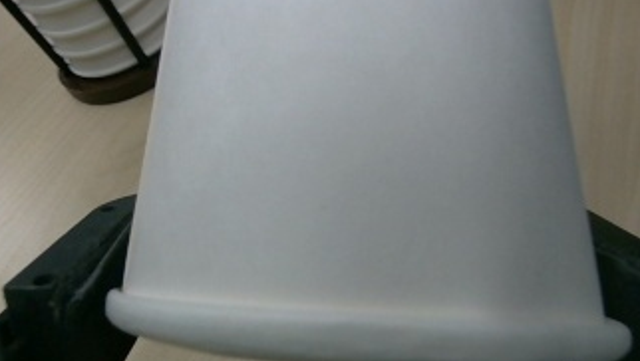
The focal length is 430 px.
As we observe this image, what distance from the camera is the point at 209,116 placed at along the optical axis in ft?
0.198

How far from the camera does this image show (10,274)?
204 millimetres

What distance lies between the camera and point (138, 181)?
0.733 ft

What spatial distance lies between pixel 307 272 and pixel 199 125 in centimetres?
2.6

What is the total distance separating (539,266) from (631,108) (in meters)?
0.165

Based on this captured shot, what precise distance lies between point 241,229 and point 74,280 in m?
0.030

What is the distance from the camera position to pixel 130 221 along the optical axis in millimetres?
79

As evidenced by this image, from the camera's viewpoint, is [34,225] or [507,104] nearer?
[507,104]

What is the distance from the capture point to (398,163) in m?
0.056

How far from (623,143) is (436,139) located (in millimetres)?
158

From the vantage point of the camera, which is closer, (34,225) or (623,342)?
(623,342)

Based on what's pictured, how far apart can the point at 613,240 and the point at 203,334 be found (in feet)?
0.220

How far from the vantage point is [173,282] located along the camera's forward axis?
6.1 cm

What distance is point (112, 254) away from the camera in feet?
0.234

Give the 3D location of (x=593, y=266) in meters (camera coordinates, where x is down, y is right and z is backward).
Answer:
(0.013, 0.042, -0.067)

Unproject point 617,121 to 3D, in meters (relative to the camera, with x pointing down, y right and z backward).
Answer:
(-0.024, 0.121, -0.181)

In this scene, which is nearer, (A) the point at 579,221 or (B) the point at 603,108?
(A) the point at 579,221

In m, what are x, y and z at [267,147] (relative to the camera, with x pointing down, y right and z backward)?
(-0.004, -0.007, -0.057)

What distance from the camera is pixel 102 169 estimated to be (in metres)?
0.236

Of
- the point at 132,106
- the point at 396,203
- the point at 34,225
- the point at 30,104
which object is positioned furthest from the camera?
the point at 30,104

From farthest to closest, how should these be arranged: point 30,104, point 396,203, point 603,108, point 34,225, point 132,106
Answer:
point 30,104
point 132,106
point 34,225
point 603,108
point 396,203

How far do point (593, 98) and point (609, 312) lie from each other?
0.495 feet

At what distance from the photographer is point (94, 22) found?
23.8cm
